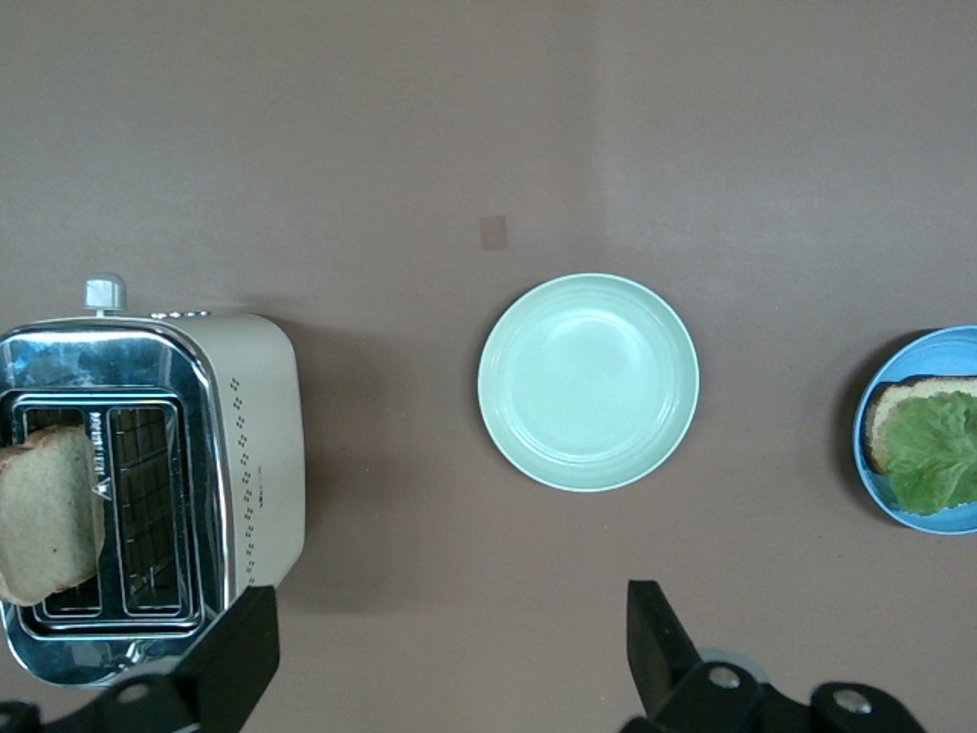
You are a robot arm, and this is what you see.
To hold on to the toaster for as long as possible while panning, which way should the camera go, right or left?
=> left
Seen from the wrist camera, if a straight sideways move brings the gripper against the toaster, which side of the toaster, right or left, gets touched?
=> right
